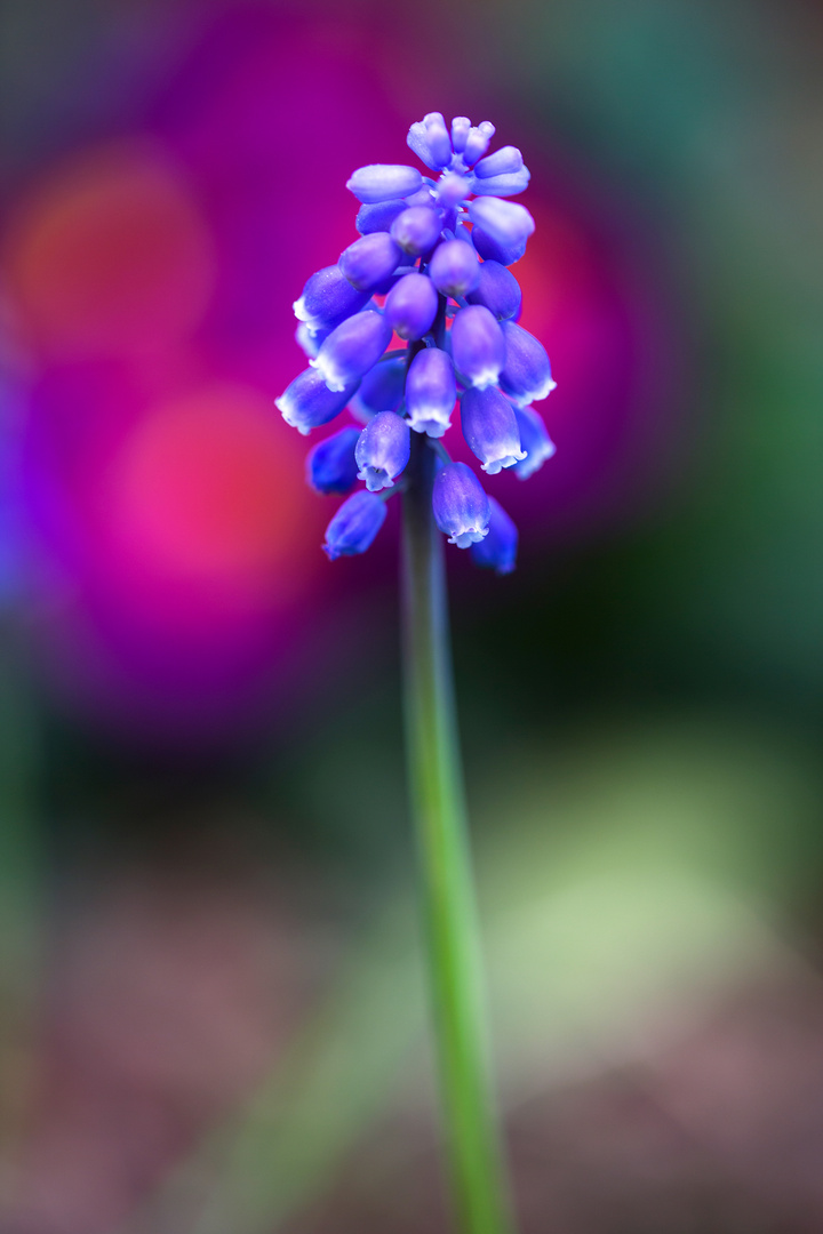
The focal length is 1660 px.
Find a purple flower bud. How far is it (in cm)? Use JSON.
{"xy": [431, 391], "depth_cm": 10.9}
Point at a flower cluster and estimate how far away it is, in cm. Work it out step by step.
Location: (439, 335)
Edge pixels: (361, 550), (444, 120)
Apparent size = √((444 − 361)² + (550 − 120)²) = 438 px
True size ≈ 3.0 cm
Depth = focal length × true size / apparent size = 1660 × 3.0 / 438 = 11.4 cm
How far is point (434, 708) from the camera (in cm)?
12.3
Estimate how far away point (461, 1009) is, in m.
0.13
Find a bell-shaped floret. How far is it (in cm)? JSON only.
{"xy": [492, 429], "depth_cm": 11.5}
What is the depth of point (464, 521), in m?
0.11
